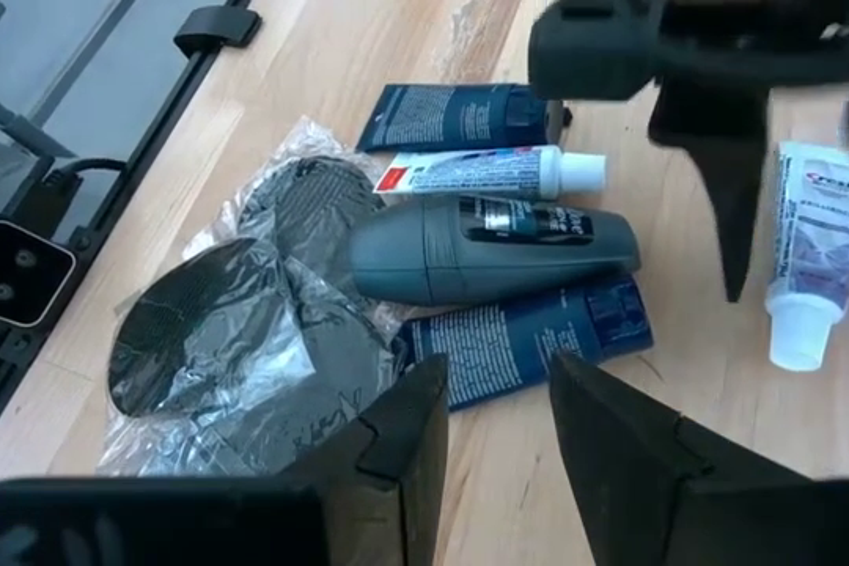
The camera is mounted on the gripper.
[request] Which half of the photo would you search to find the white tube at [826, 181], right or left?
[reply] Right.
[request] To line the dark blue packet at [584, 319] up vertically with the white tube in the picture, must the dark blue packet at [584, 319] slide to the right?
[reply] Yes.
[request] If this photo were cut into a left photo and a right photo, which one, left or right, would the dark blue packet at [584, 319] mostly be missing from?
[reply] Left.
